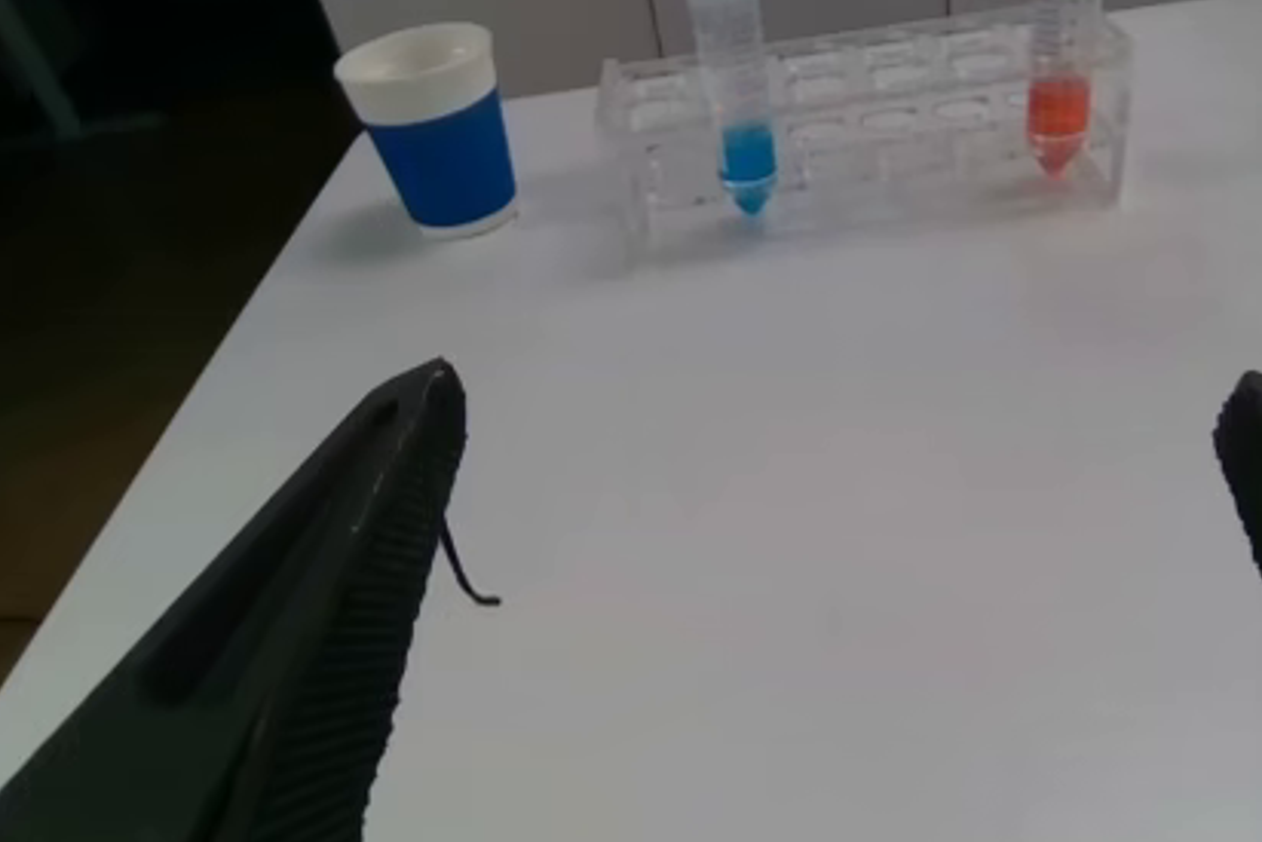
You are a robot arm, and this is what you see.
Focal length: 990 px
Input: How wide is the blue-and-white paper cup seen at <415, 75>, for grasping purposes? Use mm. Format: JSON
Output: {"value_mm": 64}
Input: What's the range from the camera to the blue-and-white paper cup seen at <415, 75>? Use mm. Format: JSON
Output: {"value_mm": 460}
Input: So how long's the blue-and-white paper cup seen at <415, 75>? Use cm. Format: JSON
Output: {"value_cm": 10.5}
